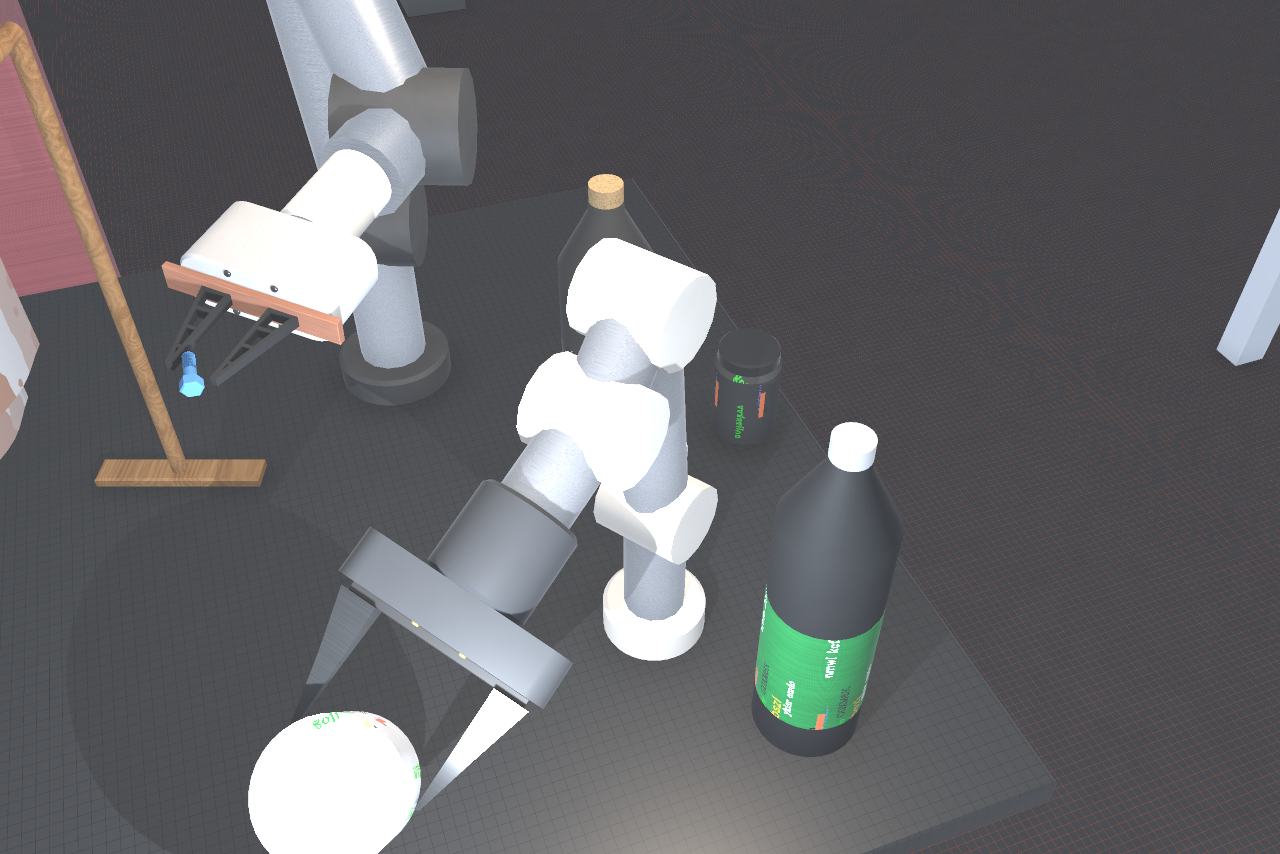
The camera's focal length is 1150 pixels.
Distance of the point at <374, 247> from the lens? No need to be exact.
109 centimeters
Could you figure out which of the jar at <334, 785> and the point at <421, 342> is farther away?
the point at <421, 342>
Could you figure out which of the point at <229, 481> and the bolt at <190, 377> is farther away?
the point at <229, 481>
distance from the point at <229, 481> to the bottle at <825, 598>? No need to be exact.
63 centimeters
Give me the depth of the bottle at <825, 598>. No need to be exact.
78 centimeters
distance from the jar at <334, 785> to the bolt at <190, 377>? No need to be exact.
26 centimeters
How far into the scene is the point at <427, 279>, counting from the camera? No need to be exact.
139 centimeters
